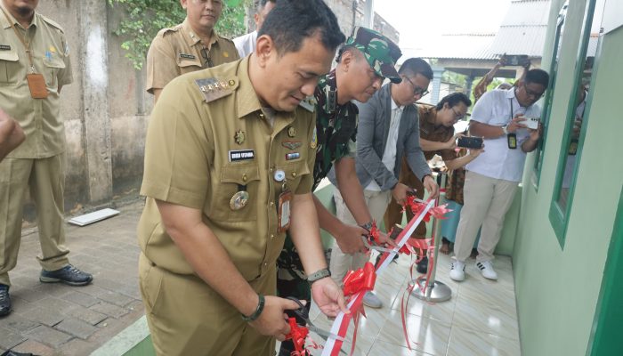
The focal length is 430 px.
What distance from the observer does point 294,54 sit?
1.22 m

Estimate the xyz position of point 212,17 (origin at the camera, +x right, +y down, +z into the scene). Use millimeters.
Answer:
(-572, -925, 2484)

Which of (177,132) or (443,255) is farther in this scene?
(443,255)

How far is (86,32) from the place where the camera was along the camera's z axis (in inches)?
185

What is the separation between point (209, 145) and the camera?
1233 millimetres

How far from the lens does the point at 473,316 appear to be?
134 inches

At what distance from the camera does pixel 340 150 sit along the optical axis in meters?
2.26

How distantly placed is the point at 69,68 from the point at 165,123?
236 cm

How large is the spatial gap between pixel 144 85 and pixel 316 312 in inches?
157

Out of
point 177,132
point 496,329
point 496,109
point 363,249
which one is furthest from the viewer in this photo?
point 496,109

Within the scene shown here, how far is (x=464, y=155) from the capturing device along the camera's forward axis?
411 centimetres

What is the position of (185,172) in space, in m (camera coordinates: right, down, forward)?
(-0.35, -0.02, 1.19)

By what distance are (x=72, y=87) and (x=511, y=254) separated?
5.06 metres

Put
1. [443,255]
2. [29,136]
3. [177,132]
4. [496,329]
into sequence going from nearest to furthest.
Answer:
[177,132], [29,136], [496,329], [443,255]

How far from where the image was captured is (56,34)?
2.91 m

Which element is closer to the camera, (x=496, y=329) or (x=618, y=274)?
(x=618, y=274)

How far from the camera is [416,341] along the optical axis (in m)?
2.99

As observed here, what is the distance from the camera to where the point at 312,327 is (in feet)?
4.41

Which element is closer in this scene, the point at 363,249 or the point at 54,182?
the point at 363,249

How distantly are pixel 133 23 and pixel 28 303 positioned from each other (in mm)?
3560

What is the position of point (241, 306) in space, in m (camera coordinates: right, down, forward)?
(-0.21, 0.38, 1.27)

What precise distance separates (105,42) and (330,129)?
12.9ft

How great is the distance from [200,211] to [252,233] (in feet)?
0.62
